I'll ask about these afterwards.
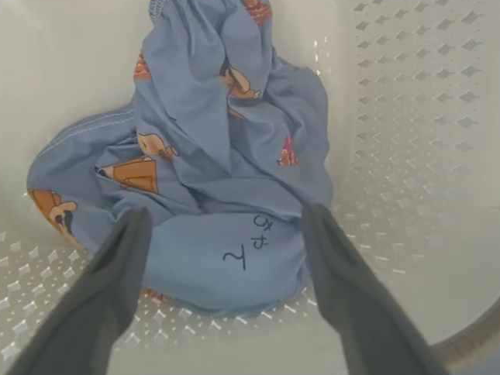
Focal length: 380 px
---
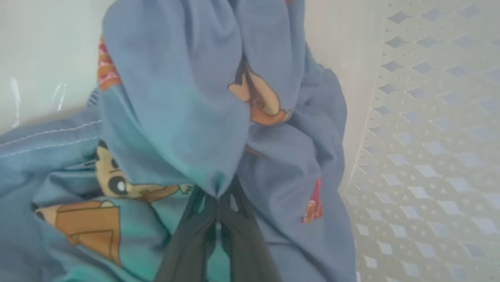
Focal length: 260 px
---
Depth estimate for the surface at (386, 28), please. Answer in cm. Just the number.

16.2

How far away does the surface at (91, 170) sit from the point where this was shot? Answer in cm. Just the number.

11.1

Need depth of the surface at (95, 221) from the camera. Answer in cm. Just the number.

10.4

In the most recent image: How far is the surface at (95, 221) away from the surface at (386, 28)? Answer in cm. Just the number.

18.7

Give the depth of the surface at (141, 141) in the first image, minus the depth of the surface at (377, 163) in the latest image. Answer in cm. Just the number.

4.5

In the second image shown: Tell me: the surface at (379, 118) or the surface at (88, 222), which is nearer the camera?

surface at (88, 222)

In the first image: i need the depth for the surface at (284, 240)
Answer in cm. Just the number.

19.1

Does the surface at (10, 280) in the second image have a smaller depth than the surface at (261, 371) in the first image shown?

Yep

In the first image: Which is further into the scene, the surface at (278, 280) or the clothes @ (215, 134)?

clothes @ (215, 134)

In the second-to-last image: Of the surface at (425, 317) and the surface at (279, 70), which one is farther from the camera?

surface at (279, 70)

